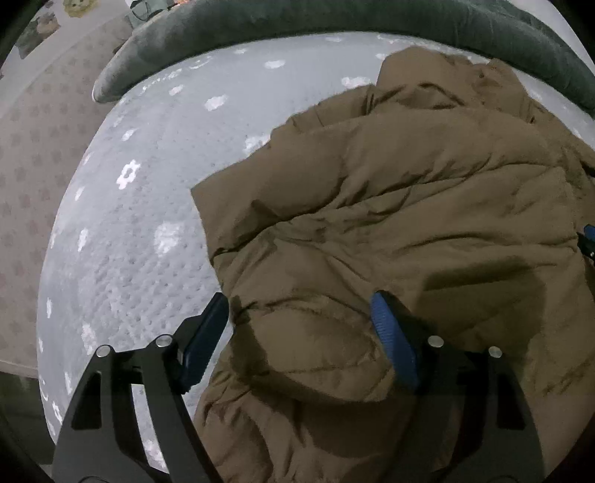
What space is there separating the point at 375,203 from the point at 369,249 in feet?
0.08

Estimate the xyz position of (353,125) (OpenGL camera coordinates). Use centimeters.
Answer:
(3.3, 6.7, -12.2)

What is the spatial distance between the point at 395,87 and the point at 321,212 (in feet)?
0.37

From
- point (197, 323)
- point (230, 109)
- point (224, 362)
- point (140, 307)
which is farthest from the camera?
point (230, 109)

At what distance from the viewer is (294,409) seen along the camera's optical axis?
96 mm

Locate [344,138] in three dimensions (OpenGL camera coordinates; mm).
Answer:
(27, 57, -122)

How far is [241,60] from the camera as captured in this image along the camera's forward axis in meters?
0.34

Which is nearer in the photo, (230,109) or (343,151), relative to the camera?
(343,151)

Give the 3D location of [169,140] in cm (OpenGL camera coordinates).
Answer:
(-17.8, 13.6, -26.4)

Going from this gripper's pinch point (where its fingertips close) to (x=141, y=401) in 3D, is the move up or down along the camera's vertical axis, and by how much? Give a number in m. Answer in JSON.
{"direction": "down", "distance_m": 0.122}

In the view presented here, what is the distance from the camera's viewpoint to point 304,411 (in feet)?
0.31

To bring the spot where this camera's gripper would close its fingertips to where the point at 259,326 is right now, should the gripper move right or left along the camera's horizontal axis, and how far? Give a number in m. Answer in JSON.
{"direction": "left", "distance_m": 0.020}

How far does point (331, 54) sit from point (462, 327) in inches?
16.45

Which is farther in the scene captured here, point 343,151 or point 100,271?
point 100,271

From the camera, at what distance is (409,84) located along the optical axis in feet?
0.43

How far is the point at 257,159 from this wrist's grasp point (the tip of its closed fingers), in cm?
8.6

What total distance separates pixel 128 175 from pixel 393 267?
1.122 feet

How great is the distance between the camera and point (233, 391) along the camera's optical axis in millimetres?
107

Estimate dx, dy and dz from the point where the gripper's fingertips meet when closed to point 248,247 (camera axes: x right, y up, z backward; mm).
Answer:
(-28, 29, -2)

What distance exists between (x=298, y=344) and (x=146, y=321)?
157 mm

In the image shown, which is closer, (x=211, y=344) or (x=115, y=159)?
(x=211, y=344)

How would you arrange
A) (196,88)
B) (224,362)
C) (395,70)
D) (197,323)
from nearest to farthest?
1. (197,323)
2. (224,362)
3. (395,70)
4. (196,88)

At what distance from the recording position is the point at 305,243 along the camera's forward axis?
0.13m

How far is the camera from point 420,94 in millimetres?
124

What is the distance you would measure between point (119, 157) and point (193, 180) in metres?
0.22

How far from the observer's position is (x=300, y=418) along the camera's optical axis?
0.304 feet

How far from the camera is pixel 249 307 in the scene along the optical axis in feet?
0.39
